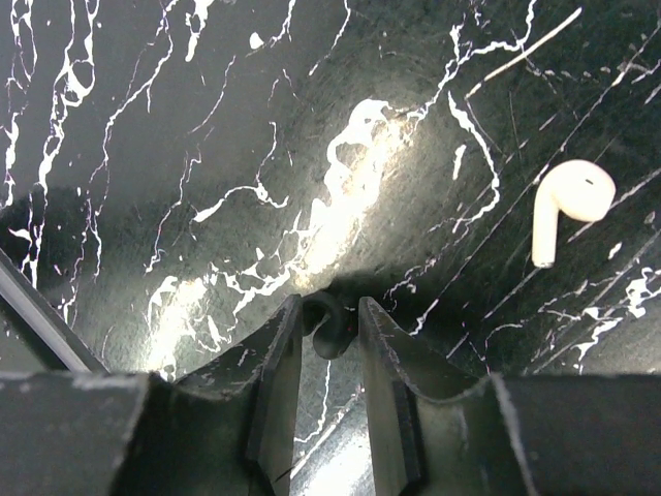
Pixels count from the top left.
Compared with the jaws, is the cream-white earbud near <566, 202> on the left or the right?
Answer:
I'd say right.
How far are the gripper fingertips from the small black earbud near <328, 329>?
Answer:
0.010 m, roughly.
